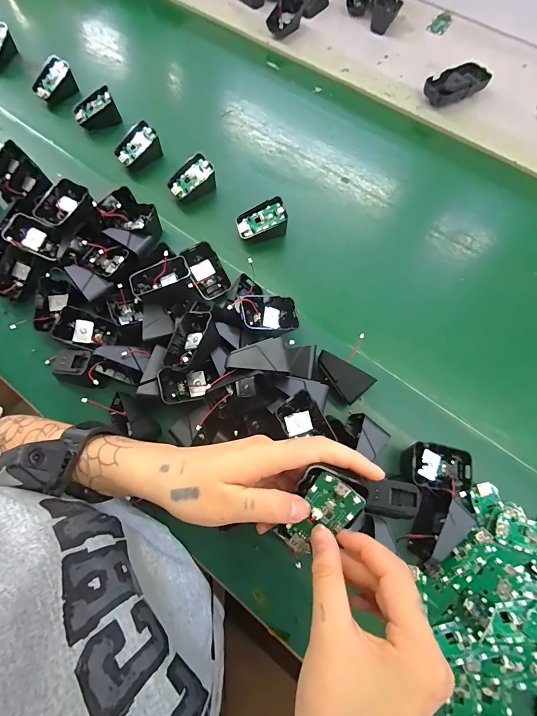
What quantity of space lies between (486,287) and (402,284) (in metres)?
0.11

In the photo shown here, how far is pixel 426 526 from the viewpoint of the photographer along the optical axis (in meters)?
0.37

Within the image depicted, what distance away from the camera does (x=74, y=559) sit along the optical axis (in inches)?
8.60

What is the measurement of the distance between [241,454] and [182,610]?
0.19 m

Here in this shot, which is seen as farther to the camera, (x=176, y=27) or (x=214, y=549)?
(x=176, y=27)

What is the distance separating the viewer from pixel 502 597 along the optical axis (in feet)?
1.06

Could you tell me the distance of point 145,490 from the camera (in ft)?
0.80

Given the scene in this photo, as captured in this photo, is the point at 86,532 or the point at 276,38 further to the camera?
the point at 276,38

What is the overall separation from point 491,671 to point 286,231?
52.9cm

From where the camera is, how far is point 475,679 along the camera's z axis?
324mm

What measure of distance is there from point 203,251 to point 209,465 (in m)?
0.30

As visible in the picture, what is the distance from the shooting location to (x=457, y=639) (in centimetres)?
32.3

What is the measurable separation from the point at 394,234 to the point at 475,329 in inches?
7.12

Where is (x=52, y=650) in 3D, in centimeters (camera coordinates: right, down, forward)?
(-11.3, 15.3, 18.3)

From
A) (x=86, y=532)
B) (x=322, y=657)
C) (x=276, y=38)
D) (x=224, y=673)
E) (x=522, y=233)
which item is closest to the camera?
(x=322, y=657)

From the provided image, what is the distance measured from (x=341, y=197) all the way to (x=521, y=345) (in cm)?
32.8

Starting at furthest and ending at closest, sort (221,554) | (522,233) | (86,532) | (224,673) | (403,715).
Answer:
(522,233), (224,673), (221,554), (86,532), (403,715)

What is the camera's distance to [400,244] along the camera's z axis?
520 mm

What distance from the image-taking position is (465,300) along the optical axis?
506 millimetres

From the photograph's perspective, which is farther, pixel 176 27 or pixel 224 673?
pixel 176 27

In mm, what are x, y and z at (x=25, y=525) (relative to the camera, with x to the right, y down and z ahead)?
(-147, 102, 212)

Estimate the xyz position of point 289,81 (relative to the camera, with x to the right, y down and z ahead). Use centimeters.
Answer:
(3.8, -50.1, 63.4)

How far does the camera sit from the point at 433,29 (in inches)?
25.90
